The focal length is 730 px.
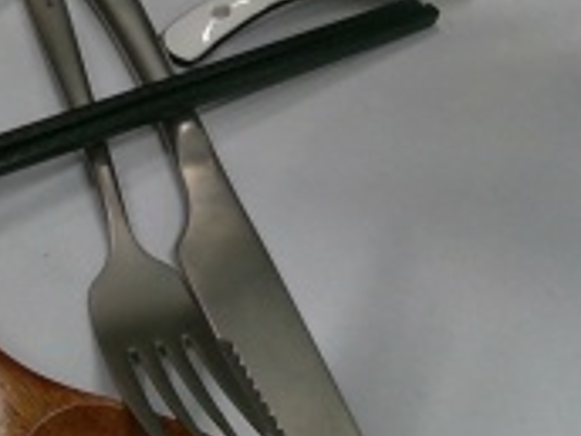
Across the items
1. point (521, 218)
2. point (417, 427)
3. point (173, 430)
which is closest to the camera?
point (173, 430)

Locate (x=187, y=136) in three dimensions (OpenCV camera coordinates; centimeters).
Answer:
(-2.8, -2.2, 19.3)

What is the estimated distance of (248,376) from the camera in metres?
0.157

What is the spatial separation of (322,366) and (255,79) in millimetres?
87

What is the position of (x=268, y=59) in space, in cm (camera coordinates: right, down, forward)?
(-0.7, -4.6, 21.1)

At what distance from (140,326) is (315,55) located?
0.103 meters

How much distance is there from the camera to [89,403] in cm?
13.7

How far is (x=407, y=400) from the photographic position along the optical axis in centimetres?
16.4

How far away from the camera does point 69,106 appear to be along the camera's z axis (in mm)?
194

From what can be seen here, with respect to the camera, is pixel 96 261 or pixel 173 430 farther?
pixel 96 261

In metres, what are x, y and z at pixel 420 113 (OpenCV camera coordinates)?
(0.039, -0.032, 0.224)

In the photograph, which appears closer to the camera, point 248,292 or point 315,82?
point 248,292

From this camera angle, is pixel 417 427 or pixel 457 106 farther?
pixel 457 106

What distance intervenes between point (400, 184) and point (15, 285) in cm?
10.4

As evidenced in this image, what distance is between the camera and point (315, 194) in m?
0.195

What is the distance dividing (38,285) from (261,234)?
5.5cm

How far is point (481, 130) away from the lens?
225 millimetres

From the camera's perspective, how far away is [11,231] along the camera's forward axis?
0.169 metres

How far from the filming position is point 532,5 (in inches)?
10.81

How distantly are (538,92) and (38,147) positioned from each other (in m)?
0.159

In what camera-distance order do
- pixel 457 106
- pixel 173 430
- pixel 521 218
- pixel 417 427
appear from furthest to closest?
pixel 457 106 > pixel 521 218 > pixel 417 427 > pixel 173 430

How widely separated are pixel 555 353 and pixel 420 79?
95 millimetres

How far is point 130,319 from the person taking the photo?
15.9 cm
